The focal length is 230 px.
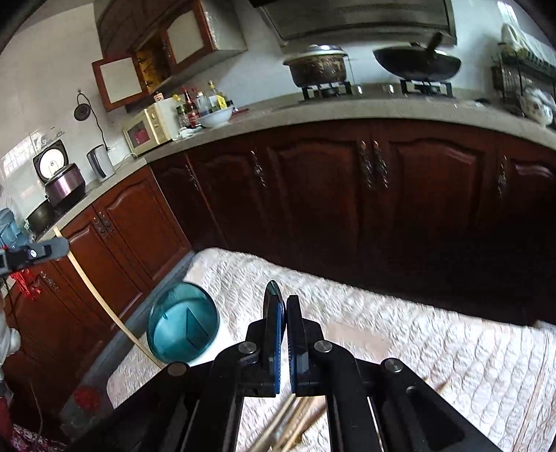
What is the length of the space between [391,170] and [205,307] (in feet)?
1.971

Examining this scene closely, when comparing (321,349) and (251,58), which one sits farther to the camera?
(251,58)

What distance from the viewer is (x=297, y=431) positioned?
202 mm

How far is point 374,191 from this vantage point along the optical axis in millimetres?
662

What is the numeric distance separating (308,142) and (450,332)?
2.069 ft

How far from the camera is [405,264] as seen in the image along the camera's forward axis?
0.759 metres

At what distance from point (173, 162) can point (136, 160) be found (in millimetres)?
454

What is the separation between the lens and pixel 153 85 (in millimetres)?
1204

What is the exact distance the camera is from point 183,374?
60 mm

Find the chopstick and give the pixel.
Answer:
[100,299]

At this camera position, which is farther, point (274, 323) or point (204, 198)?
point (204, 198)

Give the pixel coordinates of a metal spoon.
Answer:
(273,290)

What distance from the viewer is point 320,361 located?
0.070m

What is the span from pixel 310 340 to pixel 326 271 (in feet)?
3.140

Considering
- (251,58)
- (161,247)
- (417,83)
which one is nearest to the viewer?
(417,83)

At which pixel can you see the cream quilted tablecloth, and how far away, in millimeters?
(440, 351), 209 millimeters

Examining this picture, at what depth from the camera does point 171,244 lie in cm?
135.9

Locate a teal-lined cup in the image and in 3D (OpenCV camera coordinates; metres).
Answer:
(182,322), at (-0.151, 0.149, 0.309)

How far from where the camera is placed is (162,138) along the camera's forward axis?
1244mm

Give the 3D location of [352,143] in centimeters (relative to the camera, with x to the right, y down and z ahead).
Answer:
(21.9, -24.6, 60.9)

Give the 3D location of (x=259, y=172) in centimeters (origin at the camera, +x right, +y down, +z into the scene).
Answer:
(-7.1, -20.4, 84.3)
